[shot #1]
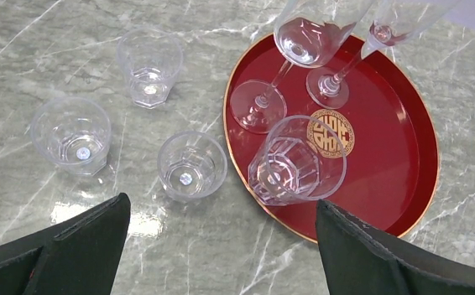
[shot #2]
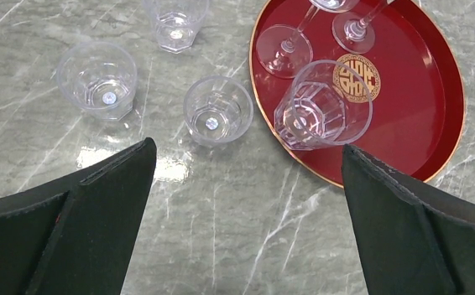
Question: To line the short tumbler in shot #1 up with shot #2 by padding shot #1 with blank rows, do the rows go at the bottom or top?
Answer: bottom

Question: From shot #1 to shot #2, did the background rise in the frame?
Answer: yes

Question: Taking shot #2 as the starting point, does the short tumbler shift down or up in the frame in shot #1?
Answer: down

